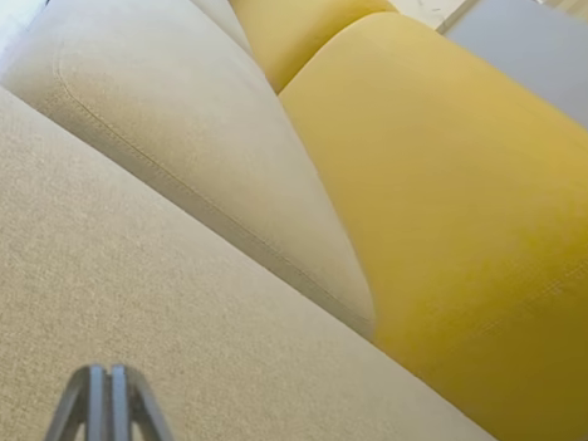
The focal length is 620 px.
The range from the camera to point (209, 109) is eight hundred sixty millimetres.
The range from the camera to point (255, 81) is one thousand three hundred ninety-seven millimetres.
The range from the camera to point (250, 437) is three hundred twelve millimetres.
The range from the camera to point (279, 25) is two thousand fifty-two millimetres.
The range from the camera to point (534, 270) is eight hundred forty-two millimetres.
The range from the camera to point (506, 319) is eight hundred forty millimetres.
